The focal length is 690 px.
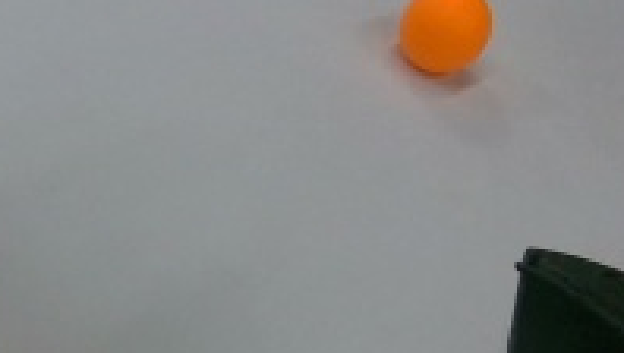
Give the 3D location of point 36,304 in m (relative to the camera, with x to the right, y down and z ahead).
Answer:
(-0.087, 0.040, 0.203)

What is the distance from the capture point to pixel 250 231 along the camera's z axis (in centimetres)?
25.0

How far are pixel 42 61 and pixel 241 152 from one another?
93mm

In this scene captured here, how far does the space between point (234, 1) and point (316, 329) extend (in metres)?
0.184

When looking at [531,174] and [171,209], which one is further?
[531,174]

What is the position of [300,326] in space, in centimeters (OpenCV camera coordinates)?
(-0.4, 5.0, 22.9)

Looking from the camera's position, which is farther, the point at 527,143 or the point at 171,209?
the point at 527,143

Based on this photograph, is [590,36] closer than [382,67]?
No

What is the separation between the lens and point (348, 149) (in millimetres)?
296

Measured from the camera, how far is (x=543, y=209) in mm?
304

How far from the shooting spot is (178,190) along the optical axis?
253 millimetres

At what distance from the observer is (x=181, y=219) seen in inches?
9.63

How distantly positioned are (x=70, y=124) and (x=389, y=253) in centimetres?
13.2

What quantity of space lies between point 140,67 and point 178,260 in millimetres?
102

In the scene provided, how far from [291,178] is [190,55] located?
3.11 inches

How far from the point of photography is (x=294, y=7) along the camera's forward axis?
0.356 meters

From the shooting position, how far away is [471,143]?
1.054 ft

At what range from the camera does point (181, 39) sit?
1.031 feet

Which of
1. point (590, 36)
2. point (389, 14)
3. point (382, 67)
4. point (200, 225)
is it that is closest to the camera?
point (200, 225)

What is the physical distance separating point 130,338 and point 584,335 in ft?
0.501

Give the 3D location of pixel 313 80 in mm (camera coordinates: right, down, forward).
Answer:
(-1, -43, 321)

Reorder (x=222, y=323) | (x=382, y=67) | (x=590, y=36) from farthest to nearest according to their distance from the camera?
(x=590, y=36), (x=382, y=67), (x=222, y=323)

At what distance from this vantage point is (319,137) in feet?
0.971
